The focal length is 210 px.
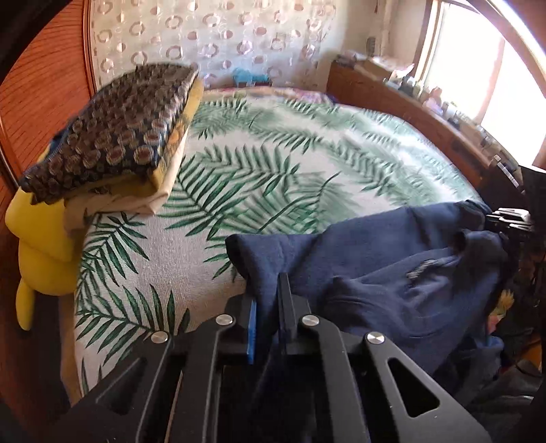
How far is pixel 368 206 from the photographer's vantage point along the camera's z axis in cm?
20.0

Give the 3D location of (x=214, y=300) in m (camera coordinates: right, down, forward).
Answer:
(-0.036, 0.047, 0.131)

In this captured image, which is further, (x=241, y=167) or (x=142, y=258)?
(x=241, y=167)

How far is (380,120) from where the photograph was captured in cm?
38.9

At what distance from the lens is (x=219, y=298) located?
0.132 meters

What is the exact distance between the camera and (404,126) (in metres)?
0.414

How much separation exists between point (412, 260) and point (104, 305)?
247mm

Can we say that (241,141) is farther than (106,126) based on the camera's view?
Yes

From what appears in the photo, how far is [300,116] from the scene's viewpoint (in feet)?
1.039

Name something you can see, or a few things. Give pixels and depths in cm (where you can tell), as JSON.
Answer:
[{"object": "wooden sideboard", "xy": [410, 112], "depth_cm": 108.0}, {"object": "yellow plush toy", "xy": [41, 245]}, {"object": "navy sweatshirt", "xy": [392, 259], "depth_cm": 15.0}, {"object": "palm-leaf blanket", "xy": [273, 163], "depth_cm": 22.2}]

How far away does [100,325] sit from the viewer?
3.99 inches

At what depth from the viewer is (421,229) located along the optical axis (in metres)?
0.172

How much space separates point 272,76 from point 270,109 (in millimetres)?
1778

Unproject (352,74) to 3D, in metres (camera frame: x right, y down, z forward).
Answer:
(0.778, -1.423, 1.424)

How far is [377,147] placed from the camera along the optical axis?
29.3 centimetres

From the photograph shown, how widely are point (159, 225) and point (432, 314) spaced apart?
0.765ft

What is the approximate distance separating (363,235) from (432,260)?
3.00 inches
